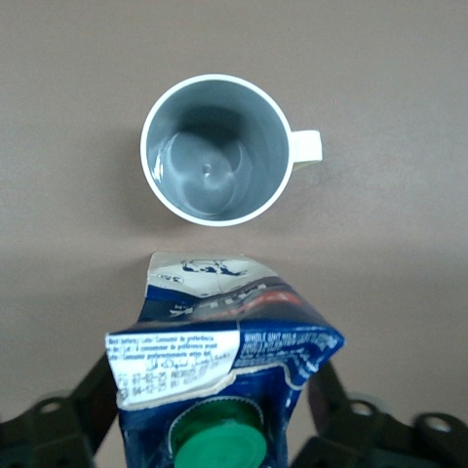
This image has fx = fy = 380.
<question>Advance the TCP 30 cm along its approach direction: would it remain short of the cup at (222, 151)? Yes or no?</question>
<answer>No</answer>
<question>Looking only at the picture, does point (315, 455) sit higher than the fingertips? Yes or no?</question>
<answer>No.</answer>
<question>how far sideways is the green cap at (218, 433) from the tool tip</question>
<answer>The side-to-side move that centers the gripper on the green cap at (218, 433) is 0.4 cm right.</answer>
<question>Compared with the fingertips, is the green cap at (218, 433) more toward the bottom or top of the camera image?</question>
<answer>The green cap at (218, 433) is nearer the bottom of the camera image than the fingertips.</answer>
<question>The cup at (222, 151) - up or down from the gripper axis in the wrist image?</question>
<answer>In the wrist camera frame, the gripper points at the cup at (222, 151) by going up.</answer>
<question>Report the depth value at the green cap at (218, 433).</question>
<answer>The distance from the camera to the green cap at (218, 433) is 11.4 cm.</answer>
